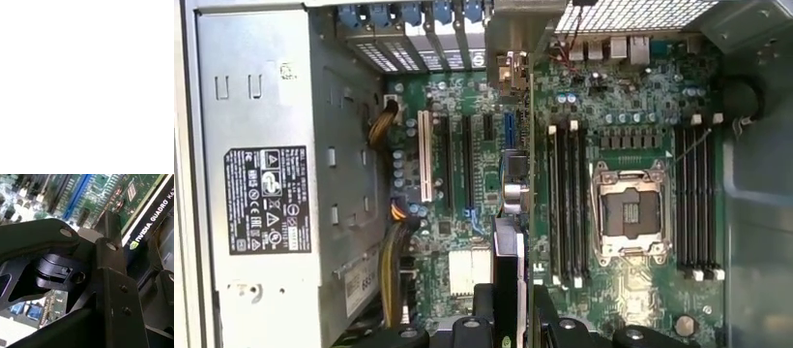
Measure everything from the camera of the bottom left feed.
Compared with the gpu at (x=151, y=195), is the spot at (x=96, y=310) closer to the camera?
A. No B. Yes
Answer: B
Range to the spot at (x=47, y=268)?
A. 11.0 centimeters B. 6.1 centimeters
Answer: A
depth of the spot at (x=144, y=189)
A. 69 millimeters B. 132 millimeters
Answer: B
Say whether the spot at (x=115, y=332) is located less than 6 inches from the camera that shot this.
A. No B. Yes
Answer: B
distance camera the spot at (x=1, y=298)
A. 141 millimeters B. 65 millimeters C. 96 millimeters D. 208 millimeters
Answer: C
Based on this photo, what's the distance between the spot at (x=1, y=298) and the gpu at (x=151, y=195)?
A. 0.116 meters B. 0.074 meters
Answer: B
